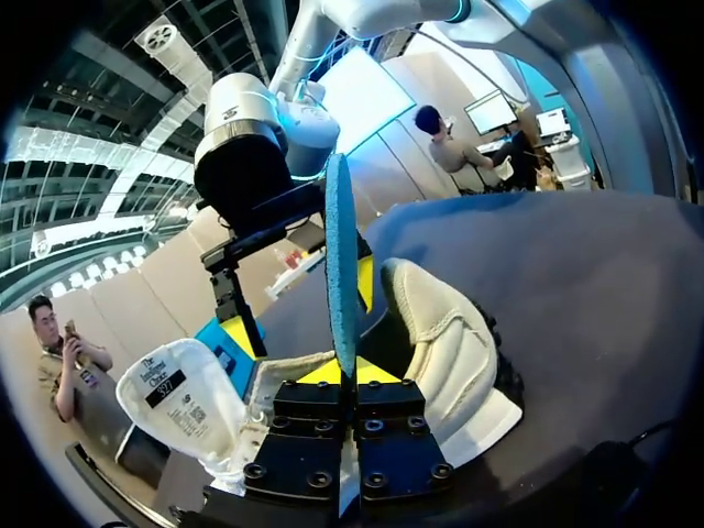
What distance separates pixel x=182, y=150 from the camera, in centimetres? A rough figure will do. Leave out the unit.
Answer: 386
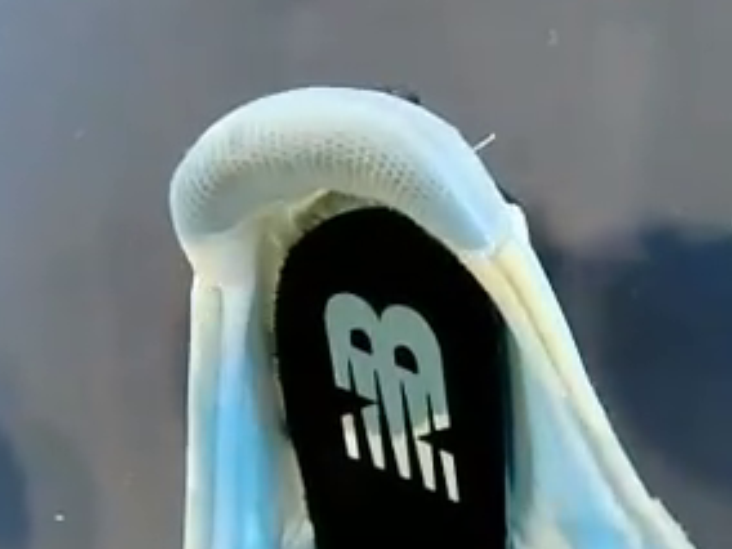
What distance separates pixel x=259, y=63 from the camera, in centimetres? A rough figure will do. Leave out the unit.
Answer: 20
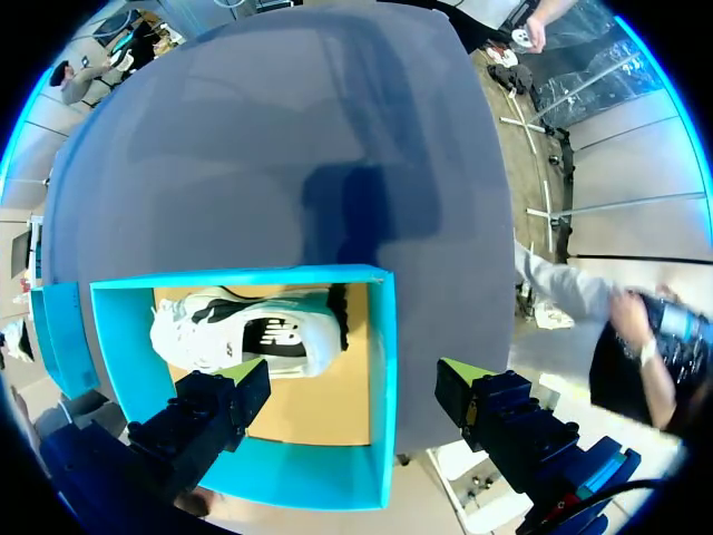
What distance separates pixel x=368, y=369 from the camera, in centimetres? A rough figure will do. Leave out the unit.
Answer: 31
